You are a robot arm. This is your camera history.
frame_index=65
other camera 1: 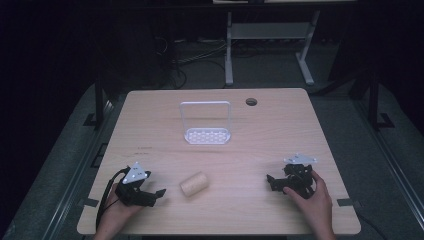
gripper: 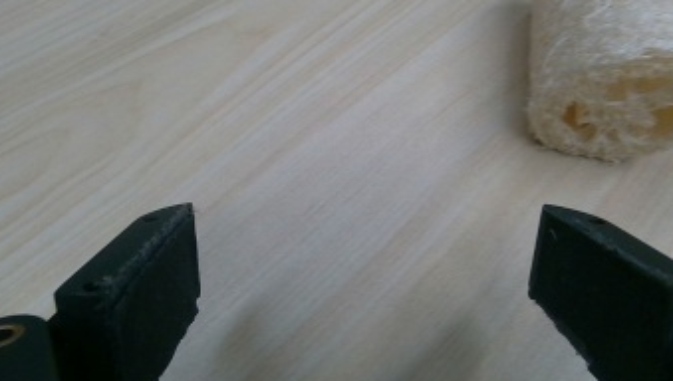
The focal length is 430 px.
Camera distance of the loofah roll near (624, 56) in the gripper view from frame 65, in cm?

10.6cm

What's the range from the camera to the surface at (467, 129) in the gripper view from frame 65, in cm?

15.0cm

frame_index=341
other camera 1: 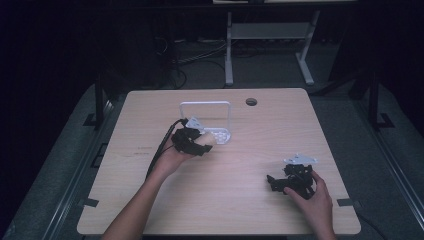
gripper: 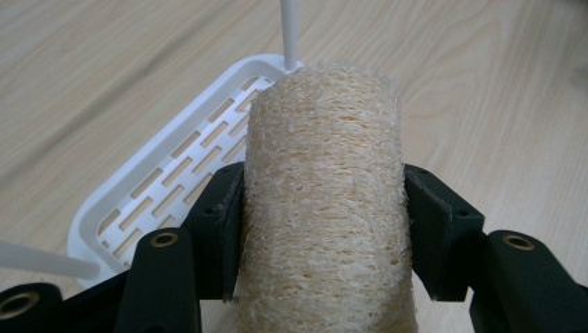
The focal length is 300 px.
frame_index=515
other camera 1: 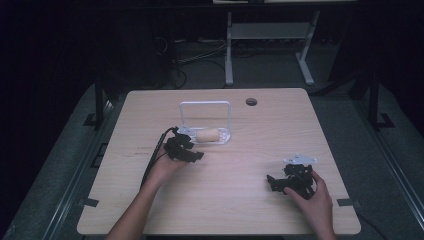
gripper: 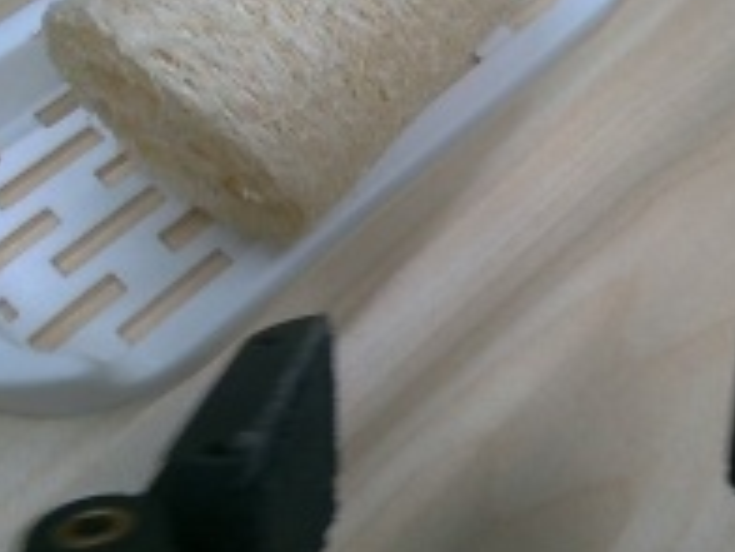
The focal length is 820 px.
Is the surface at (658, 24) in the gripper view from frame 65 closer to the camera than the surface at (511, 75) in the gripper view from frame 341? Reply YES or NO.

YES

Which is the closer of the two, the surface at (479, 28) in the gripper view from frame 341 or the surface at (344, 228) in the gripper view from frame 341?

The surface at (344, 228) in the gripper view from frame 341

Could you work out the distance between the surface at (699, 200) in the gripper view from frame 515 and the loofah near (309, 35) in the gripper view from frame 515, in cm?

8.0cm

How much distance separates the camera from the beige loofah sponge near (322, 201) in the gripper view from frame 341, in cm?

6.1cm

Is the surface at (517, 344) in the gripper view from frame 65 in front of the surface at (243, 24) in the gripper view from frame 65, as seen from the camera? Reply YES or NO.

YES

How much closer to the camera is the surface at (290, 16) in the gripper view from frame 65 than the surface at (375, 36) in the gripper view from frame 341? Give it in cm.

4.6cm

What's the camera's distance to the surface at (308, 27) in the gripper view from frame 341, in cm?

22.9cm

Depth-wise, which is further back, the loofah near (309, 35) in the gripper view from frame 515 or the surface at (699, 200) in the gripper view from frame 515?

The surface at (699, 200) in the gripper view from frame 515

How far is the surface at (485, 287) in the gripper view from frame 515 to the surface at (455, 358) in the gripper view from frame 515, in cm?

1.5cm

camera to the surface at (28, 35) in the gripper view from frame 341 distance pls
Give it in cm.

23.0cm

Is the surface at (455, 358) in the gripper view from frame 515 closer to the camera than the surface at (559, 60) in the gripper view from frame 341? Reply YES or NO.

YES

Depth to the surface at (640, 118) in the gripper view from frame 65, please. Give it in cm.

12.1cm

